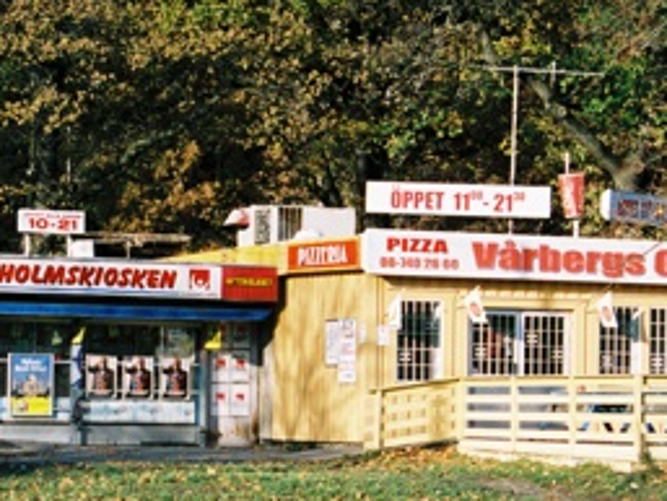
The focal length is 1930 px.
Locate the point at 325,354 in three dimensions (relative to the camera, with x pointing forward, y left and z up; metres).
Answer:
(37.52, 0.15, -2.02)

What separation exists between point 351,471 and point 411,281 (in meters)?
6.85

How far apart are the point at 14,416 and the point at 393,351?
7601 mm

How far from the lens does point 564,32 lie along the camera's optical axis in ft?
156

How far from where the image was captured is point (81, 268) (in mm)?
37398

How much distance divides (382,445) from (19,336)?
26.0 ft

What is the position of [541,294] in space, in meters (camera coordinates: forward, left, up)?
(37.42, -4.04, -0.86)

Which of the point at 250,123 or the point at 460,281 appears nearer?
the point at 460,281

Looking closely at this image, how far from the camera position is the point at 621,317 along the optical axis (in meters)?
38.1

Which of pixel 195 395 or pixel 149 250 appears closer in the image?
pixel 195 395

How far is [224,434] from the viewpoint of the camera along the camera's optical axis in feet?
128

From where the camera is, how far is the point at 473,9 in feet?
151

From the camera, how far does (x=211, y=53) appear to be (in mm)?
46285

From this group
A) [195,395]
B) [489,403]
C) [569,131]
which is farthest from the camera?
[569,131]

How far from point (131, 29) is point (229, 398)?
38.9ft

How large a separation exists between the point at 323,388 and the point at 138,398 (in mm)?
3786

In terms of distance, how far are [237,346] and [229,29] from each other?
1063 cm

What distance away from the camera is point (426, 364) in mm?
36977

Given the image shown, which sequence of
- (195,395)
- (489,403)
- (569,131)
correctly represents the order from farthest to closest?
(569,131) → (195,395) → (489,403)

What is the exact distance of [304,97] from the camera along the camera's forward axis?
154 ft

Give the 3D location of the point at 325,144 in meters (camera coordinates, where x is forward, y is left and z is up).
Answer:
(49.09, 0.20, 2.70)

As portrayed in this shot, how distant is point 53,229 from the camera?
39.9 m

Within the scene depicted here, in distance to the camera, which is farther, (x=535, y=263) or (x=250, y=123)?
(x=250, y=123)
